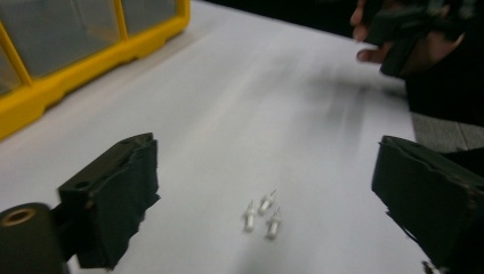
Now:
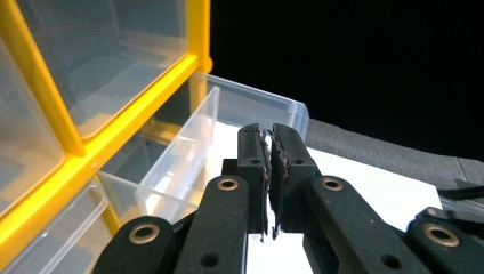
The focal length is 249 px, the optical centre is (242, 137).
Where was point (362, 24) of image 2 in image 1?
out of view
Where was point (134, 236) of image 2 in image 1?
on the gripper
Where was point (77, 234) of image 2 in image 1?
out of view
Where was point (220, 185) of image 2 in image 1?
on the gripper
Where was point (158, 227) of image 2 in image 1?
on the gripper
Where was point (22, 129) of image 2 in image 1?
out of view
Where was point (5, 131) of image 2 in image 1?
out of view
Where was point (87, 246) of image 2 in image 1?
out of view
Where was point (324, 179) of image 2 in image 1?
on the gripper
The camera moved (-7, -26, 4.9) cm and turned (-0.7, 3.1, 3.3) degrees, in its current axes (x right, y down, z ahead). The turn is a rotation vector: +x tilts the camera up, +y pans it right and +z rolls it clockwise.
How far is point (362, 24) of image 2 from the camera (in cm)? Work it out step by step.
Match in image 1: out of view, so can't triangulate
Depth: about 96.0 cm
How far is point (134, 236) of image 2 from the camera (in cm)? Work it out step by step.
Match in image 1: it moves with the camera, so can't triangulate
Depth: about 5.7 cm
